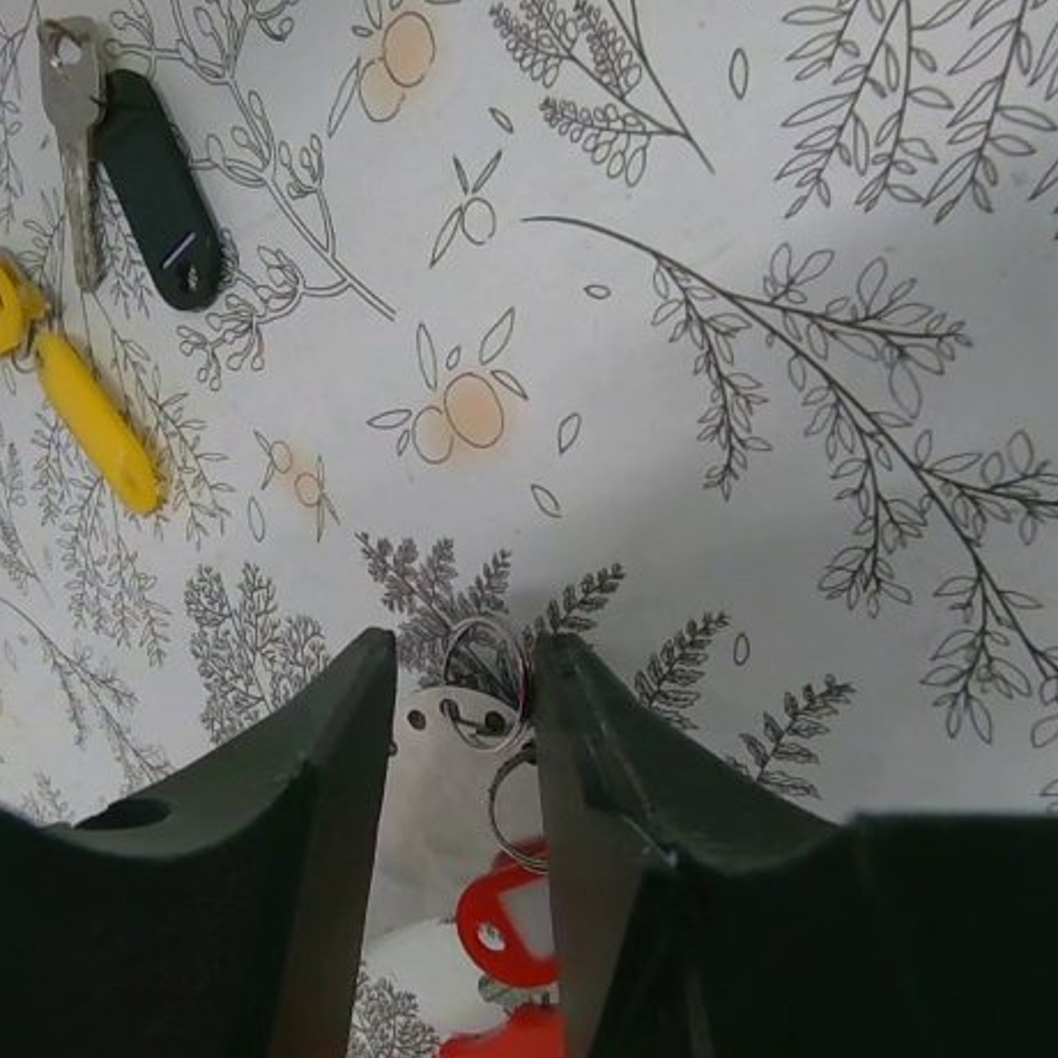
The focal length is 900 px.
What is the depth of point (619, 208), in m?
0.129
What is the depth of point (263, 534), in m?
0.188
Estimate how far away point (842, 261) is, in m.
0.115
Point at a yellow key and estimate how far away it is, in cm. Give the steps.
Location: (111, 445)
Opposite edges: (37, 339), (155, 507)
Span in pixels = sqrt((155 - 37)^2 + (507 - 339)^2) = 205 px
Physical span: about 4.8 cm
Depth = focal length * physical span / span in pixels = 900 * 4.8 / 205 = 21.1 cm
